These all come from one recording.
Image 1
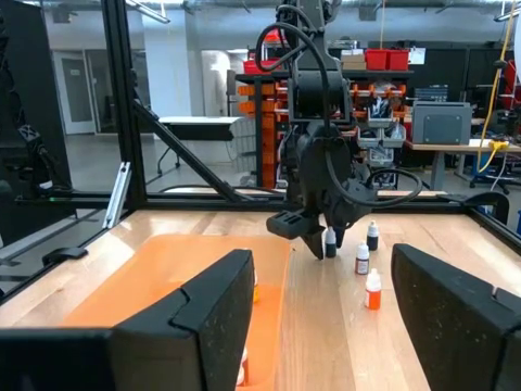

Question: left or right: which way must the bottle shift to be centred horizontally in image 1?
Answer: left

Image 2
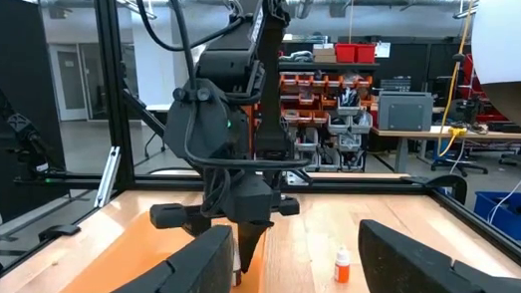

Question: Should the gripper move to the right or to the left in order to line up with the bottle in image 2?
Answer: right

